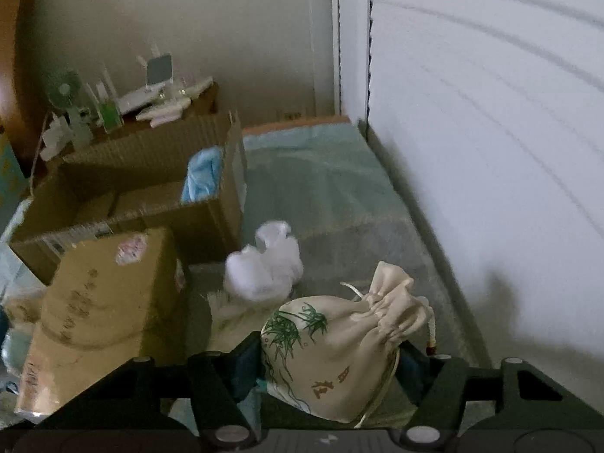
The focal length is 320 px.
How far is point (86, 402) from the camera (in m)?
0.053
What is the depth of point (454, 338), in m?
0.195
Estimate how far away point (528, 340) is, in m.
0.152
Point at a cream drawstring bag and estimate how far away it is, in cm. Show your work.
Location: (331, 354)
Endpoints: (286, 402), (404, 272)
Size in pixels = sqrt((404 - 286)^2 + (402 - 272)^2) = 176 px
Actual size: about 7.1 cm
Distance from the camera = focal length * actual size / size in pixels = 320 * 7.1 / 176 = 12.9 cm
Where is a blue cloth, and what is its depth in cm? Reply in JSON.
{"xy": [203, 176], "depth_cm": 23.8}
